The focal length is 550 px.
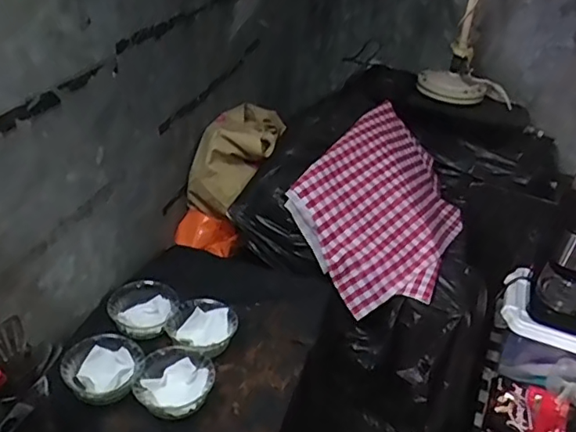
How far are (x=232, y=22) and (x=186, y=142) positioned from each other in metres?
0.318

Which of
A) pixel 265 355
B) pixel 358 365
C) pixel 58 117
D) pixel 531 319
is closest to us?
pixel 58 117

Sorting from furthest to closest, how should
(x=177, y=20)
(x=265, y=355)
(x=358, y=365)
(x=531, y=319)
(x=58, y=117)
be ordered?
(x=531, y=319), (x=358, y=365), (x=177, y=20), (x=265, y=355), (x=58, y=117)

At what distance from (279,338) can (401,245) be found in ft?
1.089

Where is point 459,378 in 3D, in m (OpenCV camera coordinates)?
(0.342, 0.325, 1.104)

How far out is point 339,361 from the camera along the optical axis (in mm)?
1120

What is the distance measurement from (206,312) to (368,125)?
0.558 metres

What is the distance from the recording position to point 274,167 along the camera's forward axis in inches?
42.39

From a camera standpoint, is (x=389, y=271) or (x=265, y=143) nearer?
(x=389, y=271)

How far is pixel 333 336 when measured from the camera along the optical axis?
3.626ft

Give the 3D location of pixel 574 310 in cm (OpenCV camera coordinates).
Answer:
(65.2, 21.5, 125.9)

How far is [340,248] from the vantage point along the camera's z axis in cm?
103.3

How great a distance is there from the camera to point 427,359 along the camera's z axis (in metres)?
1.074

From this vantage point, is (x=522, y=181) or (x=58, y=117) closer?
(x=58, y=117)

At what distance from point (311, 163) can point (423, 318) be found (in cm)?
36.0

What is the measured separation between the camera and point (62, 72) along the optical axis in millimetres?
711

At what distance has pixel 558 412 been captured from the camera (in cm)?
121.8

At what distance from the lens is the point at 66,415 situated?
0.734 m

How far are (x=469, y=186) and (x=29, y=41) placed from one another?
3.650 feet

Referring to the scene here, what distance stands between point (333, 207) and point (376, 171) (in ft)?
0.546

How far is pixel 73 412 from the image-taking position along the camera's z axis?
2.428ft

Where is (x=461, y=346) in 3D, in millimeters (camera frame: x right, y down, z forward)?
(338, 254, 1079)
